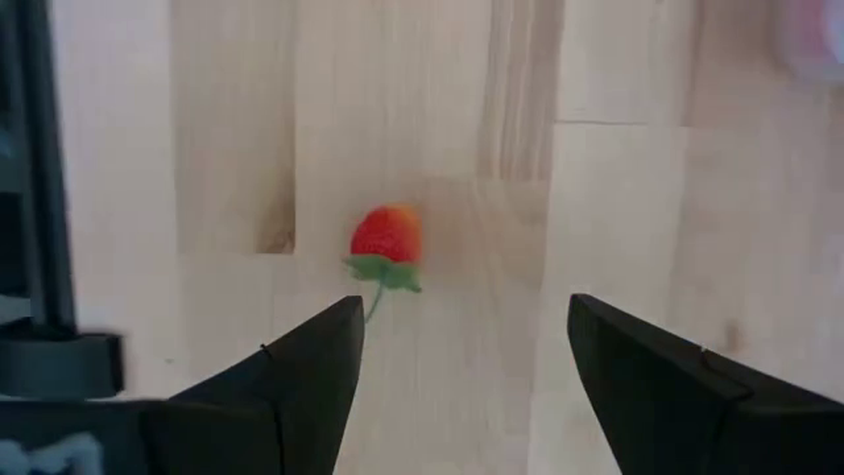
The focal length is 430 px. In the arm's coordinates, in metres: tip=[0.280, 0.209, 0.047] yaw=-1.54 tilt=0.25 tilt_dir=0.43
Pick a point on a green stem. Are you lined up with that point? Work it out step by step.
Green stem: at (379, 292)
Going straight down, the gripper lands at: (465, 270)
Gap right in the image ≈ -0.032 m
Gap up in the image ≈ -0.009 m
Image right, in the arm's axes = (cos(yaw), sin(yaw)) = (cos(-1.54), sin(-1.54)) = (0.031, -1.000)
Image up, in the arm's axes = (-sin(yaw), cos(yaw)) = (1.000, 0.031)
Move = gap right × image right + gap up × image up = -0.032 × (0.031, -1.000) + (-0.009) × (1.000, 0.031) = (-0.010, 0.032) m
New position = tip + move = (0.280, 0.209) + (-0.010, 0.032) = (0.270, 0.241) m
Length of the move = √((-0.010)² + 0.032²) = 0.034 m
Lined up (within 0.02 m)? 0.034 ≥ 0.02, so no
